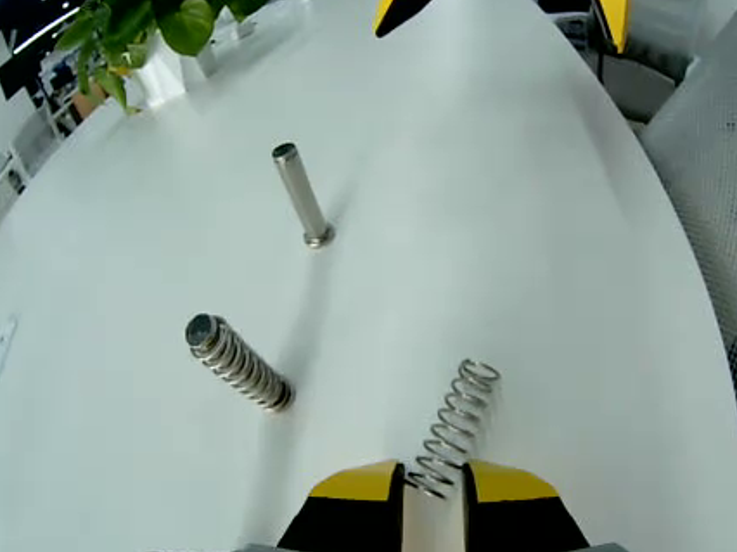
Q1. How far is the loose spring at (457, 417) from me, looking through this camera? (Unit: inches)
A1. 5.3 in

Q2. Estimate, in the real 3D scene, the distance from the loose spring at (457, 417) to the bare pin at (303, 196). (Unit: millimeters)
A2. 118 mm

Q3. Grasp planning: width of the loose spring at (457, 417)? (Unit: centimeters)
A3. 1.8 cm

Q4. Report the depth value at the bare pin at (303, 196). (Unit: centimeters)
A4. 15.8 cm

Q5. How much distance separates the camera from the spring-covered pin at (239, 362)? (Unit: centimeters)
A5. 10.8 cm

